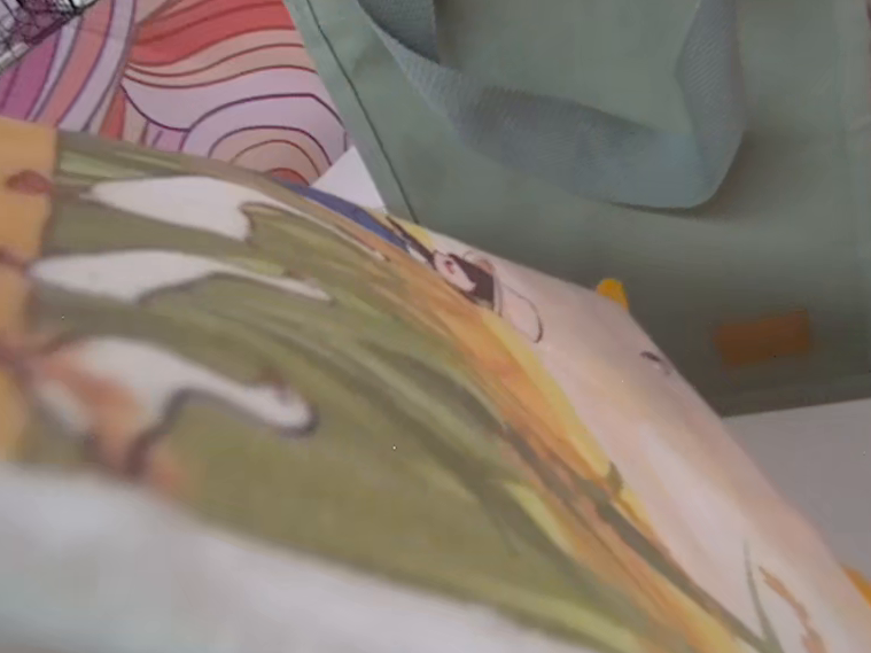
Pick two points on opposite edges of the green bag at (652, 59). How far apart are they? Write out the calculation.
Actual span ≈ 26.0 cm
Endpoints: (326, 85), (869, 42)
Span in pixels = √((869 − 326)² + (85 − 42)²) = 545 px
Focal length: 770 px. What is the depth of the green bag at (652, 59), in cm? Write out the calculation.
Distance from the camera = focal length × actual span ÷ span in pixels = 770 × 26.0 ÷ 545 = 36.7 cm
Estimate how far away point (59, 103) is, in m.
0.72
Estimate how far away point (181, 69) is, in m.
0.79
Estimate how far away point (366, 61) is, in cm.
38.9
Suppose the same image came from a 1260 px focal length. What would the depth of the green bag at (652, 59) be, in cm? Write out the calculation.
Distance from the camera = focal length × actual span ÷ span in pixels = 1260 × 26.0 ÷ 545 = 60.1 cm
